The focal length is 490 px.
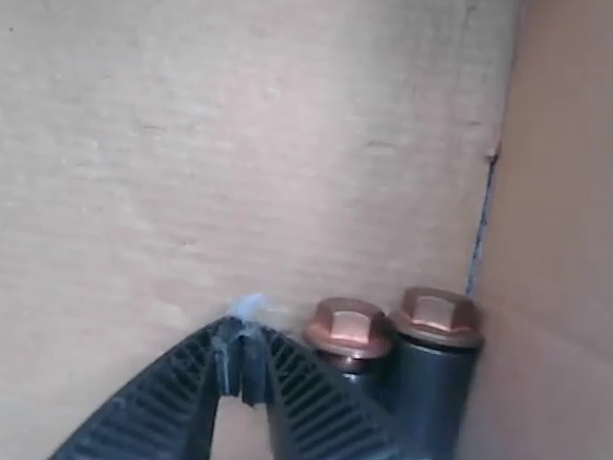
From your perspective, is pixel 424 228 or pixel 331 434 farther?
pixel 424 228

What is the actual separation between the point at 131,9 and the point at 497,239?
11.9 centimetres

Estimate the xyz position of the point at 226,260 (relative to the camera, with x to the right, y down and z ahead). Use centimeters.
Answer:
(-2.3, 0.9, 14.0)

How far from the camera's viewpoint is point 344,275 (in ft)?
0.45

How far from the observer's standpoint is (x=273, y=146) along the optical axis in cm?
13.8

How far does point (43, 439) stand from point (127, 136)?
93mm

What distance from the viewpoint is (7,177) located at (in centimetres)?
14.5

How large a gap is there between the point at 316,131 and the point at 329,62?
19 millimetres

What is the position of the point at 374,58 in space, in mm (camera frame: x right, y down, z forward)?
(18, -47, 136)

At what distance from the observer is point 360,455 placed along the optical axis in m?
0.08

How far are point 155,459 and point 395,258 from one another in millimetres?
81

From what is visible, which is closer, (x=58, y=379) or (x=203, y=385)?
(x=203, y=385)

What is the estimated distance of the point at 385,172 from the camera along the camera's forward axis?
0.14 meters

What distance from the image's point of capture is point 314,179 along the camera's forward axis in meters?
0.14

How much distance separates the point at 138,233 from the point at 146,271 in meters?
0.01

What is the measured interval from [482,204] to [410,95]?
0.04 metres

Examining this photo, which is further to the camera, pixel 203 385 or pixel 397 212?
pixel 397 212

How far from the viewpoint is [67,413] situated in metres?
0.14

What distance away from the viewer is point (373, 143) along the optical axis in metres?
0.14

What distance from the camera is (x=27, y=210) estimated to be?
14.5cm

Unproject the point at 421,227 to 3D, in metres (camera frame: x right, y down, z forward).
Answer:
(0.032, -0.001, 0.136)
